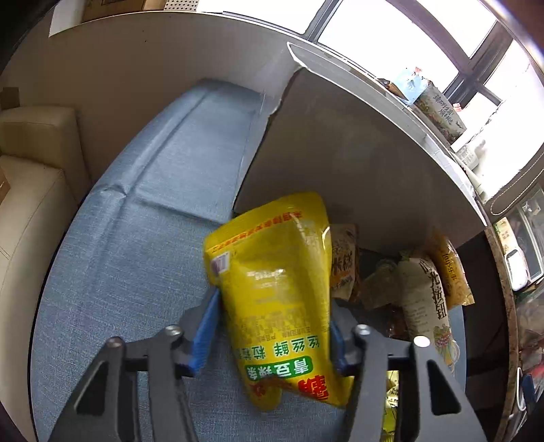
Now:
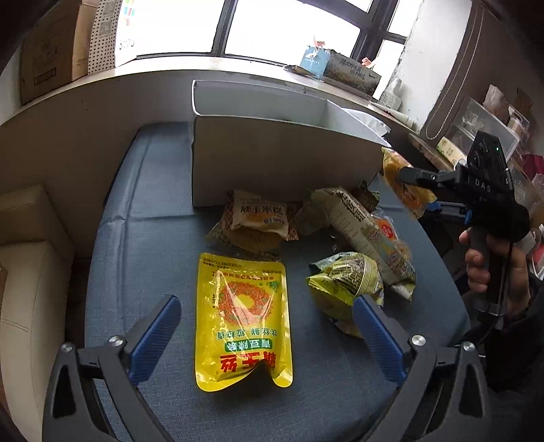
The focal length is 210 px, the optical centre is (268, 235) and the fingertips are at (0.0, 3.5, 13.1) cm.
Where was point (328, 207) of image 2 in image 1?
[410, 285]
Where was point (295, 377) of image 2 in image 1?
out of view
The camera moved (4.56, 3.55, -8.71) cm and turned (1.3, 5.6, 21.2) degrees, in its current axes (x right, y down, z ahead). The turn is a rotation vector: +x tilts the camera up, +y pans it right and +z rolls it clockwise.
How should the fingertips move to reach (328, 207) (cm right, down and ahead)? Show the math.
In image 1: (410, 285)
Lens distortion: too large to triangulate
Estimated depth ≈ 24.2 cm
Right of the camera ≈ 7.2 cm
Down from the camera ≈ -3.4 cm
From the fingertips = (right, down, depth) - fingertips = (7.2, -3.4, 24.2) - (0.0, 3.5, 13.1) = (7.2, -6.9, 11.1) cm
Is that point where the fingertips would close? no
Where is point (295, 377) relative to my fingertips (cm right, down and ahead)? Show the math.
In image 1: out of view, so can't triangulate
Estimated depth ≈ 15.6 cm
Right of the camera ≈ 2.4 cm
Down from the camera ≈ 12.8 cm
From the fingertips = (right, down, depth) - fingertips = (2.4, 12.8, 15.6) - (0.0, 3.5, 13.1) = (2.4, 9.3, 2.5) cm
Is that point where the fingertips would close? no
